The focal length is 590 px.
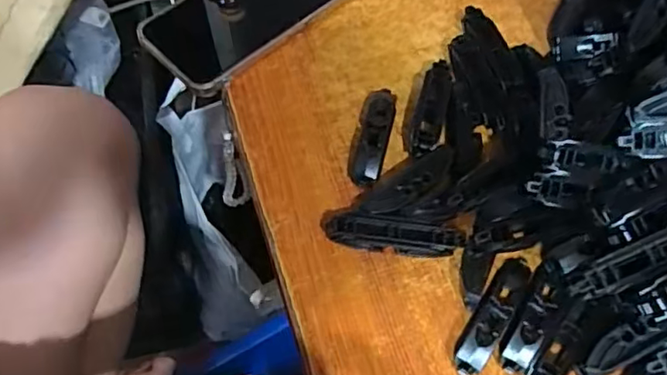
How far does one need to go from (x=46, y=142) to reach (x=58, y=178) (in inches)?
1.01

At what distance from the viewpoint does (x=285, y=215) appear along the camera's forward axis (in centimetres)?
37.9

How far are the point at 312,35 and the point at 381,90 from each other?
7.5 cm

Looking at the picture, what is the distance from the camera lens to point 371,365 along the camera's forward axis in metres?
0.333

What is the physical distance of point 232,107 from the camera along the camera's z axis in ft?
1.395

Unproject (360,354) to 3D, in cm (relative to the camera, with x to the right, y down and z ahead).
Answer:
(1.6, 9.5, 33.5)

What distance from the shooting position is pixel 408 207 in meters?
0.369

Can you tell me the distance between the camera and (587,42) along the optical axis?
413 mm

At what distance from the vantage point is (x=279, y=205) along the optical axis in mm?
383

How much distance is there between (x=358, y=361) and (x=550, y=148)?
0.530 feet

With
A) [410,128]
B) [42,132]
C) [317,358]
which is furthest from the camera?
[410,128]

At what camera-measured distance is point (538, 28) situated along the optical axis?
1.547 ft

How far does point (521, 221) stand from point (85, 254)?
10.43 inches

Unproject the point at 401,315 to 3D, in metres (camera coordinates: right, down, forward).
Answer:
(0.040, 0.076, 0.350)

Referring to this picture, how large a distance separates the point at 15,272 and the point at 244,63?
0.204m

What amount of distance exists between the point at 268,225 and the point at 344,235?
5.1cm

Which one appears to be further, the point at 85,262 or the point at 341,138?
the point at 341,138

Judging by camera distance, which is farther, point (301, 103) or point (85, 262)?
point (301, 103)

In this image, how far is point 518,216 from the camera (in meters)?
0.349

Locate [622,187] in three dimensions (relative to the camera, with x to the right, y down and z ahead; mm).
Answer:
(159, 0, 331)

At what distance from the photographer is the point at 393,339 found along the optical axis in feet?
1.122

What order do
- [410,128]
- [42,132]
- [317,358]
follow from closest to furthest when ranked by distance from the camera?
1. [317,358]
2. [42,132]
3. [410,128]

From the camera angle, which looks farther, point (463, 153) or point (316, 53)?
point (316, 53)
